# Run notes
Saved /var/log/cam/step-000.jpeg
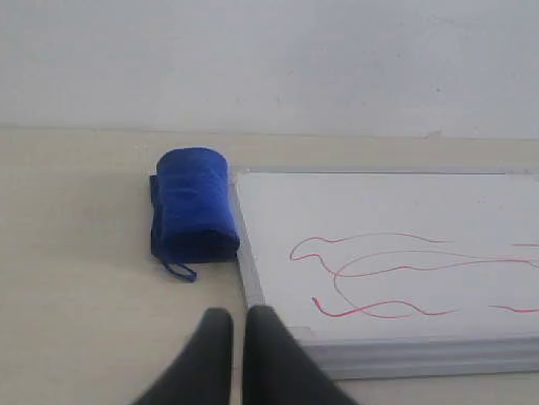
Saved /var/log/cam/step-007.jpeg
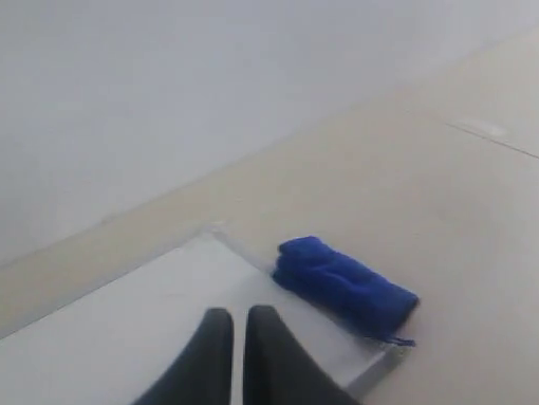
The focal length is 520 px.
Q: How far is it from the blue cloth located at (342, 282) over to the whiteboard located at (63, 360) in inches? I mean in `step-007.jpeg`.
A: 11.9in
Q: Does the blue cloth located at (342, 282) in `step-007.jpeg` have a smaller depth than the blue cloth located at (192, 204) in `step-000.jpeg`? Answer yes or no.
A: no
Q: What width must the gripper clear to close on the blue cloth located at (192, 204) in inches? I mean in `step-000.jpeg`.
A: 2.8in
